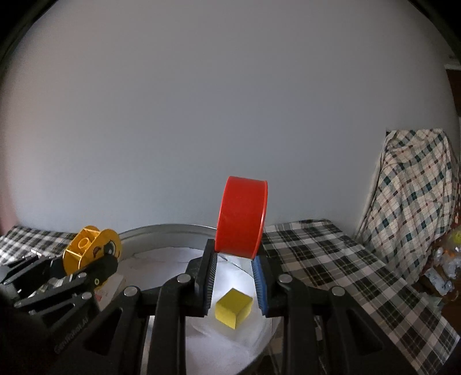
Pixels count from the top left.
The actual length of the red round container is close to 5 cm.
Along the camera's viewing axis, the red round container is 10 cm out.
